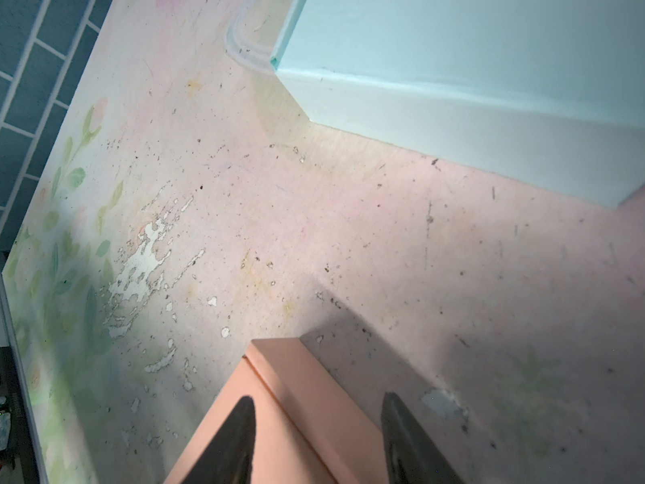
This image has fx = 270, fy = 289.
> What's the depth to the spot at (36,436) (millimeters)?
approximately 273 mm
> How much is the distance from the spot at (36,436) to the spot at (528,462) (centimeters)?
approximately 43.4 cm
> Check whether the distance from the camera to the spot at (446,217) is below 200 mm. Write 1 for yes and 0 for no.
1
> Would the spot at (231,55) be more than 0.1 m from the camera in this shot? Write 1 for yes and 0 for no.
1
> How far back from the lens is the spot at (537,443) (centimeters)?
approximately 9.8 cm
